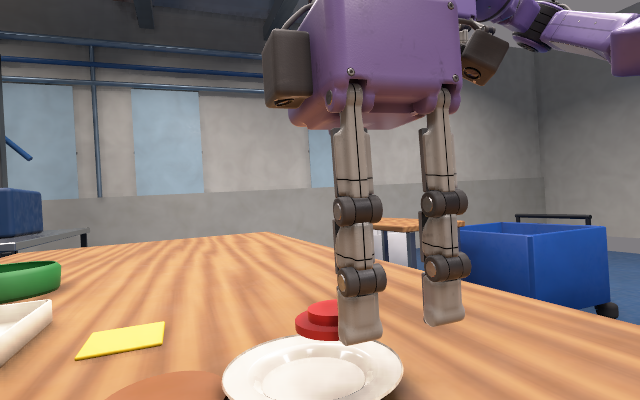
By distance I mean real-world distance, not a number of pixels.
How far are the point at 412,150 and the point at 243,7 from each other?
373.1 centimetres

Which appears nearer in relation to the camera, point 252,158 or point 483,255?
point 483,255

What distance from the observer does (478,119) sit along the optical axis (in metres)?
7.449

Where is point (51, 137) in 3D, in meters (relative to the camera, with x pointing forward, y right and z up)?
(4.810, -3.507, 0.816)

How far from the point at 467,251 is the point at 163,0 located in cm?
522.8

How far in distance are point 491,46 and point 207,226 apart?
5560 millimetres

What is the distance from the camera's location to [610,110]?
21.963ft

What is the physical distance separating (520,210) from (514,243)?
5.952 metres

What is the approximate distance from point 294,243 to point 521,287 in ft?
6.618

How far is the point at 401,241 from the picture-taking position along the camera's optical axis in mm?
4111

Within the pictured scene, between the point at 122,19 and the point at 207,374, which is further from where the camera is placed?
the point at 122,19

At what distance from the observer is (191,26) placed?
18.102 feet

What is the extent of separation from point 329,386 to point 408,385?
0.053 meters

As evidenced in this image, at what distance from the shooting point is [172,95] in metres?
5.348

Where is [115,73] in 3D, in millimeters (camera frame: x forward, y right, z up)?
(5141, -2856, 1766)

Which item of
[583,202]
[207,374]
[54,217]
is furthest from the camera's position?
[583,202]

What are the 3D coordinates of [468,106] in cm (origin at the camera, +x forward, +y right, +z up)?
(736.5, 297.0, 187.0)

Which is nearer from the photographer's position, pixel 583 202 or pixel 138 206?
pixel 138 206

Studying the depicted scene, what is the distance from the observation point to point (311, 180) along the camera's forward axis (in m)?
6.081

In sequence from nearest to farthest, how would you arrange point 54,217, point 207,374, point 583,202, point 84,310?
point 207,374
point 84,310
point 54,217
point 583,202

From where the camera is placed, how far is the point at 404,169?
6.793m

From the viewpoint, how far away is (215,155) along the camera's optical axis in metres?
5.597

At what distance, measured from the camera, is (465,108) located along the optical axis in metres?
7.337
